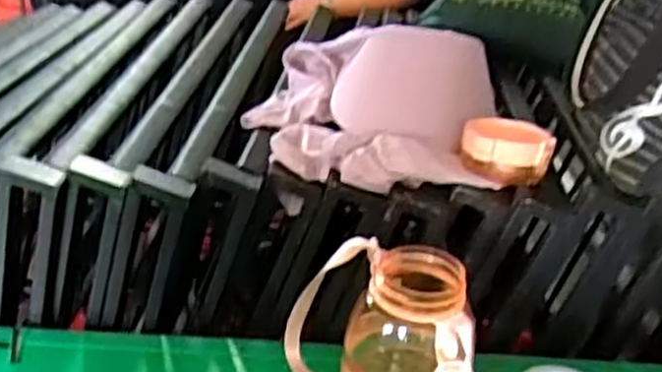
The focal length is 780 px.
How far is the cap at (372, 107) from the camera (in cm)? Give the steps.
Opposite edges: (241, 117), (494, 105)
Physical size ≈ 27.3 cm
Size in the image = √((494 − 241)² + (117 − 105)²) = 253 px
Distance from the camera = focal length × physical size ÷ size in the image = 780 × 27.3 ÷ 253 = 84.2 cm
